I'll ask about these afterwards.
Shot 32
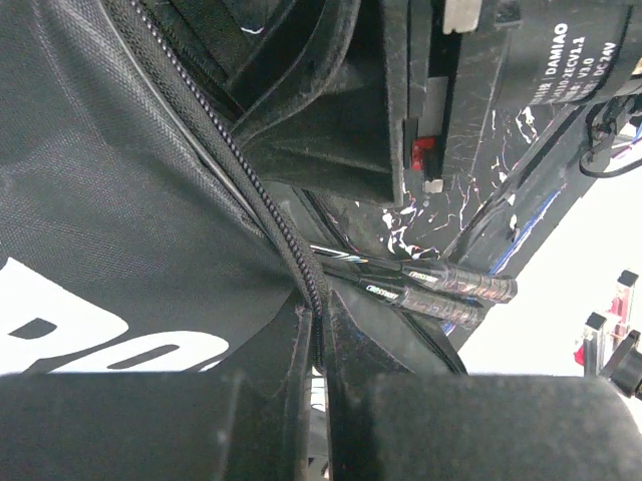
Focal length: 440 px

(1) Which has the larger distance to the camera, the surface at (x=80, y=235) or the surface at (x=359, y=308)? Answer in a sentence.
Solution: The surface at (x=359, y=308) is further.
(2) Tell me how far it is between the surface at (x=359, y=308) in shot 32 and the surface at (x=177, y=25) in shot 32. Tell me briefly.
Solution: Roughly 22.0 centimetres.
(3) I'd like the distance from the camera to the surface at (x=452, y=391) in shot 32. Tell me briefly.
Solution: Around 3.3 centimetres.
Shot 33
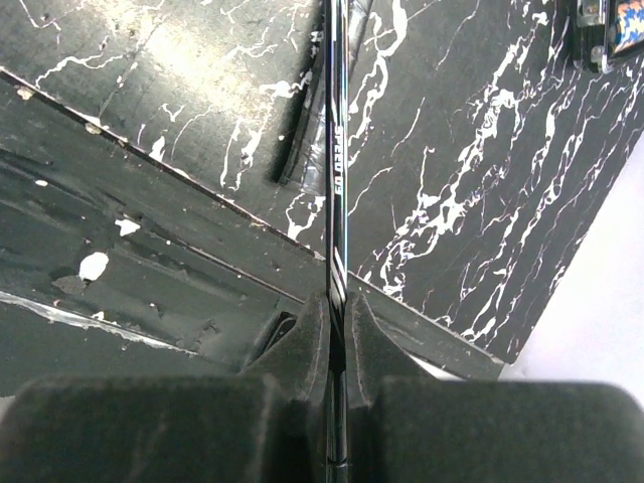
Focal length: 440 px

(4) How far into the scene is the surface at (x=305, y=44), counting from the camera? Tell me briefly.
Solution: Around 27.8 centimetres.
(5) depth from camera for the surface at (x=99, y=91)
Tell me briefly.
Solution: Looks like 22.9 centimetres.
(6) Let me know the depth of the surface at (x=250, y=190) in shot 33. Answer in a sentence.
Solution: That's 28.7 centimetres.
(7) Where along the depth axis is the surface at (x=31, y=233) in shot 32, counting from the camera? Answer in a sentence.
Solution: I'd estimate 17.8 centimetres.
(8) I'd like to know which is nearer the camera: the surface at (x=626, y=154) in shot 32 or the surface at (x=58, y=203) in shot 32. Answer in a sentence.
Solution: The surface at (x=58, y=203) in shot 32 is closer.
